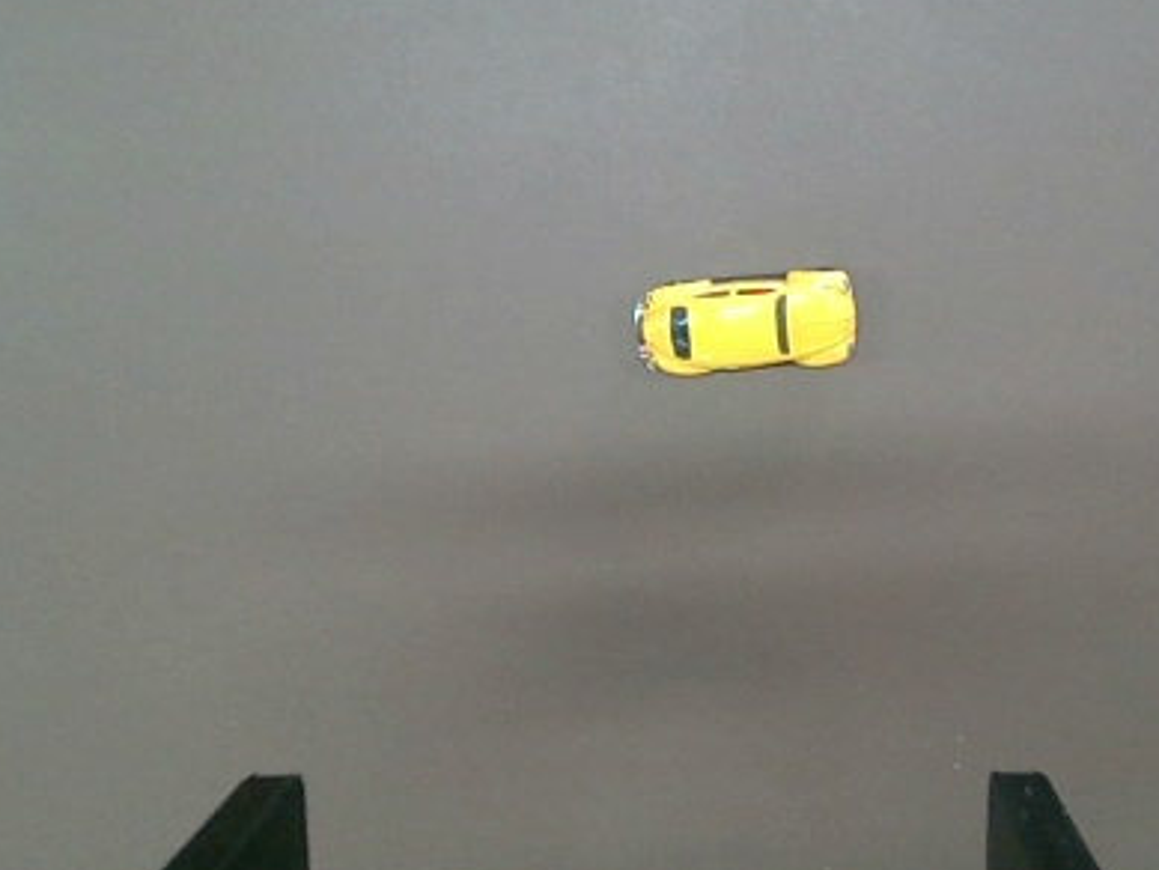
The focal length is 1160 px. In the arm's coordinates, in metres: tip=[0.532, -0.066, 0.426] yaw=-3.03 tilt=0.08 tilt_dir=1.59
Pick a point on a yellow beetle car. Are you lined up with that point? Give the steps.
Yellow beetle car: at (746, 323)
Where the gripper would land: (709, 344)
Error right in the picture ≈ 0.018 m
Error up in the picture ≈ 0.010 m
Picture right, in the arm's axes = (cos(yaw), sin(yaw)) = (cos(-3.03), sin(-3.03)) = (-0.994, -0.111)
Picture up, in the arm's axes = (-sin(yaw), cos(yaw)) = (0.111, -0.994)
Move = error right × picture right + error up × picture up = 0.018 × (-0.994, -0.111) + 0.010 × (0.111, -0.994) = (-0.017, -0.012) m
Goal = tip + move = (0.532, -0.066) + (-0.017, -0.012) = (0.515, -0.078) m
Length of the move = √((-0.017)² + (-0.012)²) = 0.021 m
Lined up (within 0.02 m)? 0.021 ≥ 0.02, so no
